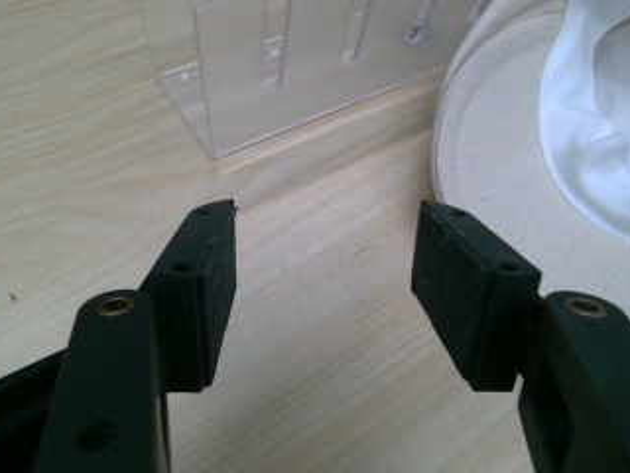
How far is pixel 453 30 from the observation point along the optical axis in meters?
0.213

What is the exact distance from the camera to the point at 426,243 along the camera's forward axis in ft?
0.363

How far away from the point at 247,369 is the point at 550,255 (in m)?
0.122

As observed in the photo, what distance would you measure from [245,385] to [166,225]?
7.0 cm

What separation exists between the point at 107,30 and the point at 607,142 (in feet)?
0.835

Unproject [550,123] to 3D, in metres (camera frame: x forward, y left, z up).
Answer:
(0.187, -0.101, 0.049)

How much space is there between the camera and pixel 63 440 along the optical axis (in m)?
0.047

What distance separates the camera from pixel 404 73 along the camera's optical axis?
218 mm

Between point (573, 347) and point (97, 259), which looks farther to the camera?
point (97, 259)

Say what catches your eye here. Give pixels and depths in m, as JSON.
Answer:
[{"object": "rack", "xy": [296, 69], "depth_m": 0.172}, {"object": "cream fabric cap", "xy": [512, 109], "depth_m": 0.185}]

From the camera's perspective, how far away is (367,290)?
16.1 cm

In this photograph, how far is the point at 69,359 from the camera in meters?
0.059

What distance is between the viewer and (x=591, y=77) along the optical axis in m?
0.193

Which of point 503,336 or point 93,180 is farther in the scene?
point 93,180

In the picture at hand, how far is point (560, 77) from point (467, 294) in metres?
0.152

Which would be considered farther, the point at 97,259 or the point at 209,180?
the point at 209,180

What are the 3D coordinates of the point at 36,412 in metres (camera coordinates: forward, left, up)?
(0.063, 0.042, -0.027)

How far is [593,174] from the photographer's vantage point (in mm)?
181
